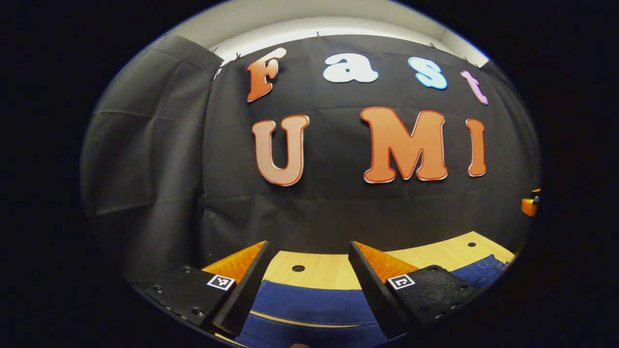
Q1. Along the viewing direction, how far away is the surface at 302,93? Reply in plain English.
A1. The surface at 302,93 is at a depth of 60.5 cm.

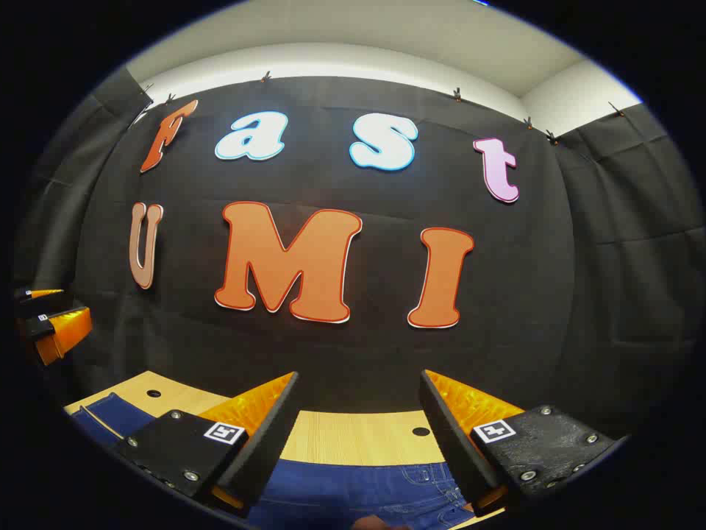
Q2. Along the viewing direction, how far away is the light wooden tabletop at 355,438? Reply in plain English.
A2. The light wooden tabletop at 355,438 is at a depth of 46.3 cm.

